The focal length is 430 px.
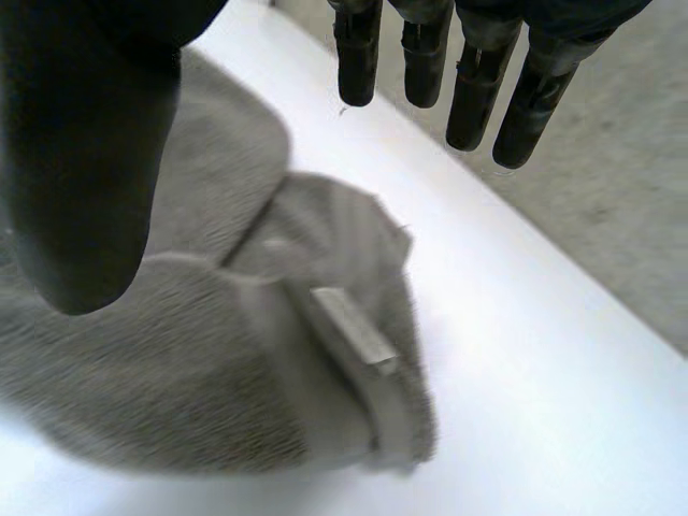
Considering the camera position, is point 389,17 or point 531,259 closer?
point 531,259

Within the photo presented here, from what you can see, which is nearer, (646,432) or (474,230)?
(646,432)

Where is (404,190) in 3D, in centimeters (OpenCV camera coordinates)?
(8.4, -8.3, 55.2)

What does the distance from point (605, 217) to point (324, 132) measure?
414 millimetres

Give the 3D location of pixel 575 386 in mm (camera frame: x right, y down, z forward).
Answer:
(215, 121, 384)

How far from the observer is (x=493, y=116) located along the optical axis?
666 millimetres

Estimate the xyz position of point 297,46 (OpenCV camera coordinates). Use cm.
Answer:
(-8.0, -38.6, 78.4)

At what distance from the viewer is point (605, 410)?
14.83 inches

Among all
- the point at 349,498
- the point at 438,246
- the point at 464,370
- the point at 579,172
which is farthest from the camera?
the point at 579,172

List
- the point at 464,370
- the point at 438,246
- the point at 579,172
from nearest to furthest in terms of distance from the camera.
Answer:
the point at 464,370 → the point at 438,246 → the point at 579,172

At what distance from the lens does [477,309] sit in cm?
42.0

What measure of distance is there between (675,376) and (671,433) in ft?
0.453

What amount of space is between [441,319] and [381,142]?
33.8 centimetres

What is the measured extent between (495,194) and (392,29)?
13.76 inches

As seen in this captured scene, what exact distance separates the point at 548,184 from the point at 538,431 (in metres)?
0.431

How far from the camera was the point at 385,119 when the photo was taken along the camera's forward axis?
0.709m

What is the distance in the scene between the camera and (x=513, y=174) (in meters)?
0.666

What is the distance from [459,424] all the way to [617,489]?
0.131 m

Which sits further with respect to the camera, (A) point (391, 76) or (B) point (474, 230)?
(A) point (391, 76)

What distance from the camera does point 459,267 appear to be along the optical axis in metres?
0.468

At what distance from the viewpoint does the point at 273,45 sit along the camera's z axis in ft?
2.395

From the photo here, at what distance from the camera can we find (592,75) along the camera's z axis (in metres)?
0.572

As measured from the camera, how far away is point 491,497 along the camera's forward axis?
256mm
